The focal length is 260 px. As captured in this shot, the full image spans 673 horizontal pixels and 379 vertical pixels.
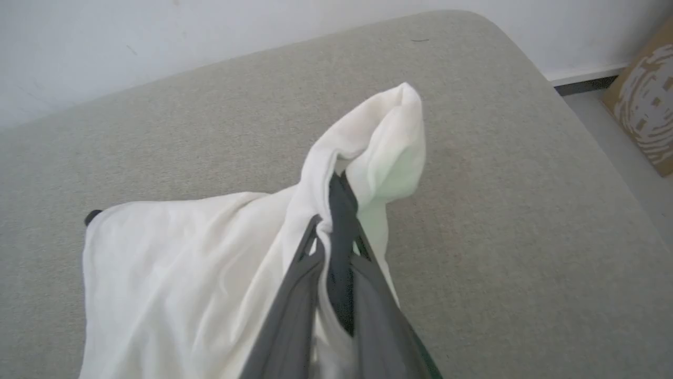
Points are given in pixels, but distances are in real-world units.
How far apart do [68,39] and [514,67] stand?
0.690 m

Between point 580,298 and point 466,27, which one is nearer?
point 580,298

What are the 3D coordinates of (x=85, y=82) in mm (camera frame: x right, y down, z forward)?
(-508, -214, 499)

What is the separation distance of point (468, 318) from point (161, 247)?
22.2 centimetres

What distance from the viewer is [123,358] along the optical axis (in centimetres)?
16.0

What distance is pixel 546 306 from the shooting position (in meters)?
0.165

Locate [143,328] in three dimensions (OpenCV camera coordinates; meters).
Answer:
(-0.128, 0.093, 0.167)

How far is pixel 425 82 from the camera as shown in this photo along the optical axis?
0.272 metres

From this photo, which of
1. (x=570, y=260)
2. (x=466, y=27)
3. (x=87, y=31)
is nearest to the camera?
(x=570, y=260)

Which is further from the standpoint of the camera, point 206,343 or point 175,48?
point 175,48

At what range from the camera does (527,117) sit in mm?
239

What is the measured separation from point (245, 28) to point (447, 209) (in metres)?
0.459

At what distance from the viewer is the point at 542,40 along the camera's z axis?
527 millimetres

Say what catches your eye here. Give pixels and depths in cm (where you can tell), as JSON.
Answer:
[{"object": "brown cardboard box", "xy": [646, 106]}, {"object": "garment", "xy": [210, 274], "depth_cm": 17.2}]

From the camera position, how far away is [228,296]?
0.555 feet

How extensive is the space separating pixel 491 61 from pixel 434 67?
0.067 metres

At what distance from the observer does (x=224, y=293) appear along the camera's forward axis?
6.68 inches

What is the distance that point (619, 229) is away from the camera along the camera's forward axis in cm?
18.5
